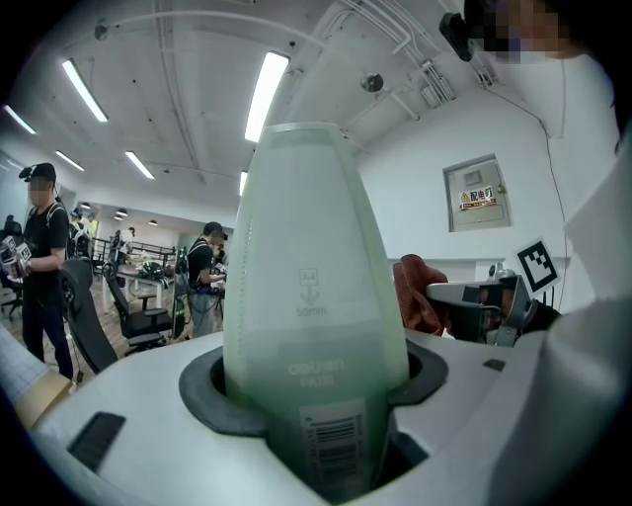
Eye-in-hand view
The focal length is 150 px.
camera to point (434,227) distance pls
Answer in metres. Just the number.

1.1

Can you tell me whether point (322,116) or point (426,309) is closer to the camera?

point (426,309)

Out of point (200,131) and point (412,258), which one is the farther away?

point (200,131)

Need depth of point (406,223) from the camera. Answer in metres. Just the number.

1.3

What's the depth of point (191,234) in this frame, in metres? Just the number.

4.0

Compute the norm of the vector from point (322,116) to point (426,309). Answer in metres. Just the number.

2.5

